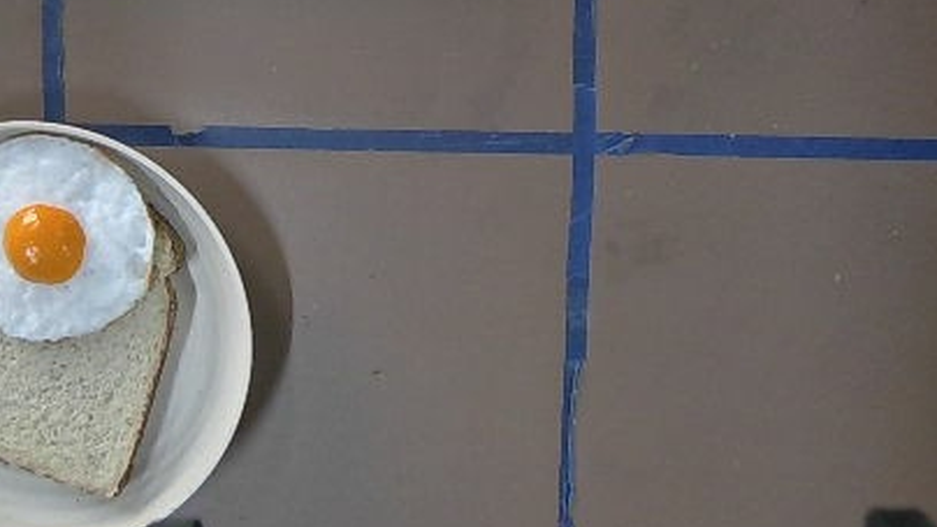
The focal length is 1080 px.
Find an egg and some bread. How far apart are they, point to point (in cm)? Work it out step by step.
Egg: pixel (54, 230), depth ≈ 47.3 cm
Bread: pixel (59, 409), depth ≈ 49.7 cm
Gap in the image plane ≈ 8.4 cm
Depth gap = 49.7 − 47.3 = 2.4 cm
Distance = √(gap in the image plane² + depth gap²) = √(8.4² + 2.4²) = 8.7 cm
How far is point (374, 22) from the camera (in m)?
0.493
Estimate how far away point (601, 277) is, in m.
0.501
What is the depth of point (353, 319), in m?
0.507
